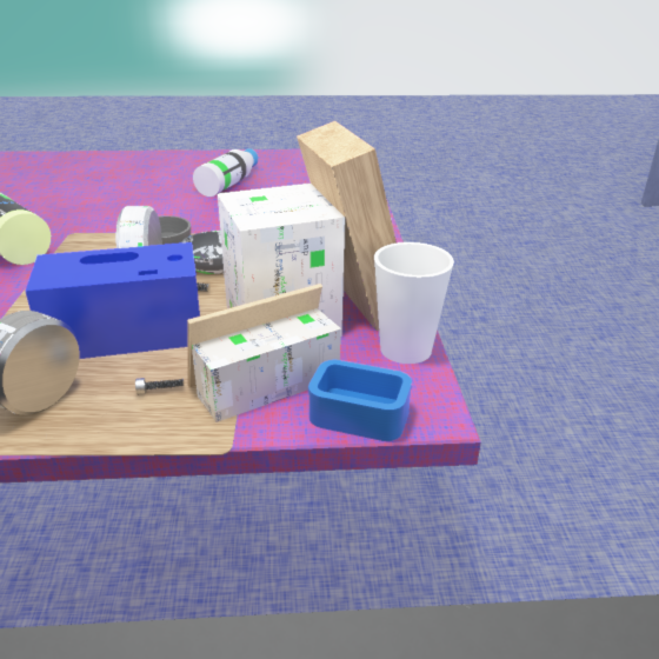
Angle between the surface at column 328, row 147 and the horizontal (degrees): 16 deg
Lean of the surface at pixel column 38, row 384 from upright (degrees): 0 deg
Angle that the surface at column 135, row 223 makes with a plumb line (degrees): 57 deg
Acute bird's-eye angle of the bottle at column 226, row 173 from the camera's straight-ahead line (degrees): 24 deg
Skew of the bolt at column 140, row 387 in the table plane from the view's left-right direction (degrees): 10 deg
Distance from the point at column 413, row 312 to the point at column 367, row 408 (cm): 11.6 centimeters
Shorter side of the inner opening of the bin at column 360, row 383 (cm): 4.1 centimeters
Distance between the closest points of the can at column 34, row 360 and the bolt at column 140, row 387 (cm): 5.2 centimeters
